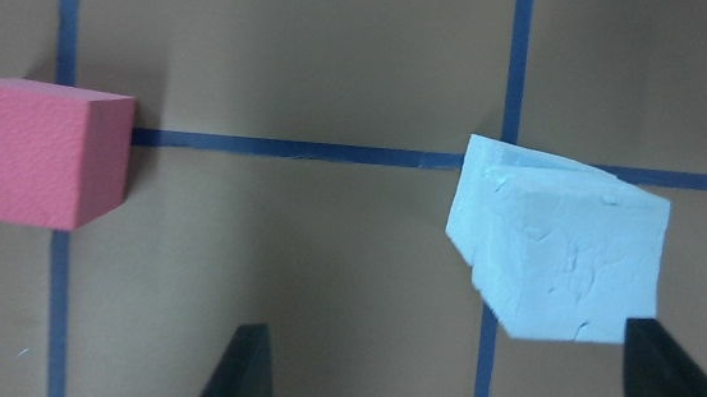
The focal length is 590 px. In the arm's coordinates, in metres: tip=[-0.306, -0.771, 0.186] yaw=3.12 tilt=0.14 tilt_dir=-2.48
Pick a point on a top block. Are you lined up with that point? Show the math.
Top block: pixel (56, 141)
Where the gripper would land: (386, 217)
Offset right in the picture ≈ -0.150 m
Offset up in the picture ≈ 0.051 m
Picture right, in the arm's axes = (cos(yaw), sin(yaw)) = (cos(3.12), sin(3.12)) = (-1.000, 0.022)
Picture up, in the arm's axes = (-sin(yaw), cos(yaw)) = (-0.022, -1.000)
Move = offset right * picture right + offset up * picture up = -0.150 * (-1.000, 0.022) + 0.051 * (-0.022, -1.000) = (0.149, -0.054) m
New position = tip + move = (-0.306, -0.771) + (0.149, -0.054) = (-0.157, -0.825) m
Length of the move = sqrt(0.149^2 + (-0.054)^2) = 0.158 m
Lined up (within 0.02 m)? 0.158 >= 0.02, so no
